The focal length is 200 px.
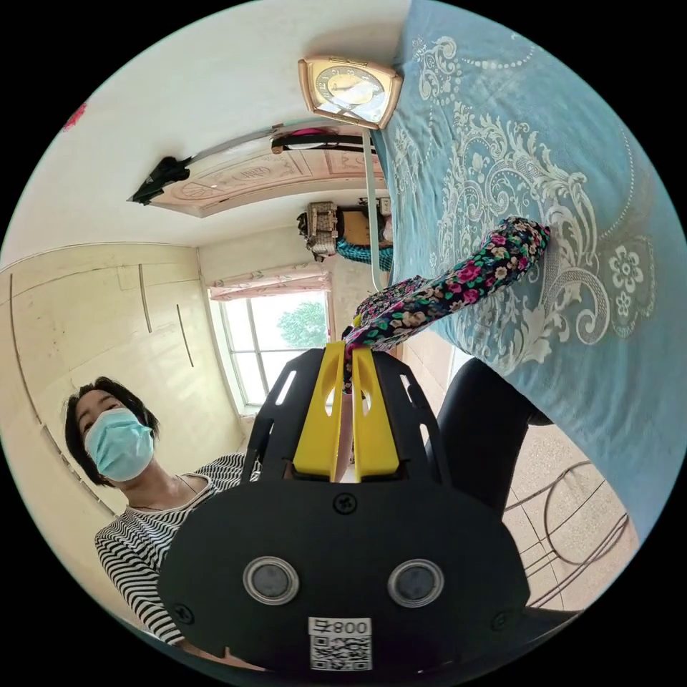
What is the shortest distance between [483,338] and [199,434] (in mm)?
4766

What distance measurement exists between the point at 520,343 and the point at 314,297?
12.486 feet

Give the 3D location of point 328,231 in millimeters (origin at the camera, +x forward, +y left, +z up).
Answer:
(2366, 226, 1552)

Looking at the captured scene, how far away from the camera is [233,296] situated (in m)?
3.539

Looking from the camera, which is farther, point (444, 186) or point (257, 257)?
point (257, 257)

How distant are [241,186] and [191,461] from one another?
4.594 meters

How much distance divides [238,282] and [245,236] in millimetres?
916

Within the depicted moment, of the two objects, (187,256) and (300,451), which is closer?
(300,451)

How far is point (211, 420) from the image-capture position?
3743mm

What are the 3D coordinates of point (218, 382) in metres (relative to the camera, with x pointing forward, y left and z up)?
(4.162, 2.986, -0.753)

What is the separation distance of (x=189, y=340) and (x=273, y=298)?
1949 millimetres

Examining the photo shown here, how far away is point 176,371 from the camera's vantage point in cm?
293.6

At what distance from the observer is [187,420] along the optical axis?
305.7 cm

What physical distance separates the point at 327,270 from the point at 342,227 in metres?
1.014

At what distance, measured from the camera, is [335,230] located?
2.337m

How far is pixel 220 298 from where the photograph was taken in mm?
3552

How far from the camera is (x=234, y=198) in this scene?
6.251ft

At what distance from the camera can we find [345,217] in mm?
2443

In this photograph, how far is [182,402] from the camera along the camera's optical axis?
3.006 metres

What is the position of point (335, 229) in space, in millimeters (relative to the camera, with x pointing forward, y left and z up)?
(2339, 122, 1566)

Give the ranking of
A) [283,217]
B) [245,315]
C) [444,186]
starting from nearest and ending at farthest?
[444,186], [283,217], [245,315]

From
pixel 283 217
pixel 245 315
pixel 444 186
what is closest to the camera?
pixel 444 186

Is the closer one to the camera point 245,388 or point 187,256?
point 187,256
